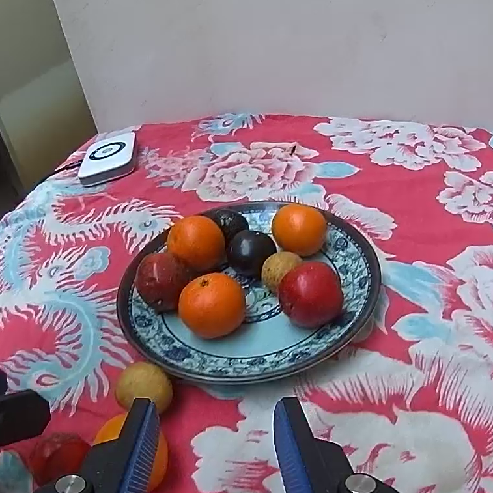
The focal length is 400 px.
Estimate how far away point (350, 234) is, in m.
0.231
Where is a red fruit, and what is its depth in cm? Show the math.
Position in the image: (309, 290)
Edge pixels: (282, 309), (339, 280)
Apparent size = sqrt((339 - 282)**2 + (309 - 280)**2) = 64 px
True size ~ 3.0 cm
Depth = focal length * true size / apparent size = 400 * 3.0 / 64 = 18.8 cm
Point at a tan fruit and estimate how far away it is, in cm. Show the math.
Position in the image: (139, 381)
Edge pixels: (116, 384), (172, 388)
Apparent size = sqrt((172 - 116)**2 + (388 - 384)**2) = 56 px
True size ~ 2.6 cm
Depth = focal length * true size / apparent size = 400 * 2.6 / 56 = 18.6 cm
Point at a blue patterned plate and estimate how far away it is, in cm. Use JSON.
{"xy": [266, 349], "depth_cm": 19.4}
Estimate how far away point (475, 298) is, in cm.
19.1
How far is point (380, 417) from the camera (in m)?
0.161
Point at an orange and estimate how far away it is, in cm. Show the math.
Position in the image: (299, 228)
Edge pixels: (272, 225), (326, 234)
Apparent size = sqrt((326 - 272)**2 + (234 - 225)**2) = 55 px
True size ~ 3.2 cm
Depth = focal length * true size / apparent size = 400 * 3.2 / 55 = 23.3 cm
